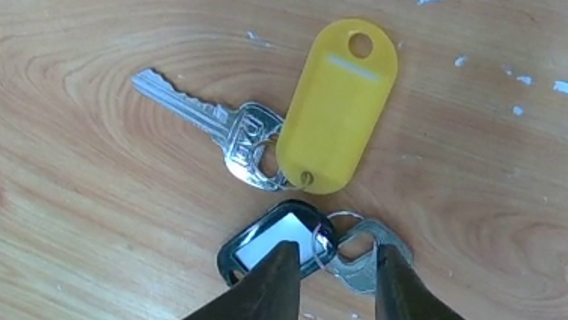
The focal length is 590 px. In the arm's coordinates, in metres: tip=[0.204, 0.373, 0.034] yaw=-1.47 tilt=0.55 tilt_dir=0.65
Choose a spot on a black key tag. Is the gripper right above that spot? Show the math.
Black key tag: at (297, 222)
Going straight down, the gripper lands at: (358, 227)
Error right in the picture ≈ -0.016 m
Error up in the picture ≈ 0.002 m
Picture right, in the arm's axes = (cos(yaw), sin(yaw)) = (cos(-1.47), sin(-1.47)) = (0.101, -0.995)
Picture up, in the arm's axes = (-sin(yaw), cos(yaw)) = (0.995, 0.101)
Move = error right × picture right + error up × picture up = -0.016 × (0.101, -0.995) + 0.002 × (0.995, 0.101) = (0.000, 0.016) m
Goal = tip + move = (0.204, 0.373) + (0.000, 0.016) = (0.204, 0.389) m
Distance to move = √(0.000² + 0.016²) = 0.016 m
Lined up (within 0.02 m)? 0.016 < 0.02, so yes
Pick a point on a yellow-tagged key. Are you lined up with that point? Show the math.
Yellow-tagged key: at (347, 79)
Going straight down, the gripper lands at: (358, 227)
Error right in the picture ≈ -0.001 m
Error up in the picture ≈ 0.043 m
Picture right, in the arm's axes = (cos(yaw), sin(yaw)) = (cos(-1.47), sin(-1.47)) = (0.101, -0.995)
Picture up, in the arm's axes = (-sin(yaw), cos(yaw)) = (0.995, 0.101)
Move = error right × picture right + error up × picture up = -0.001 × (0.101, -0.995) + 0.043 × (0.995, 0.101) = (0.043, 0.005) m
Goal = tip + move = (0.204, 0.373) + (0.043, 0.005) = (0.247, 0.378) m
Distance to move = √(0.043² + 0.005²) = 0.043 m
Lined up (within 0.02 m)? 0.043 ≥ 0.02, so no
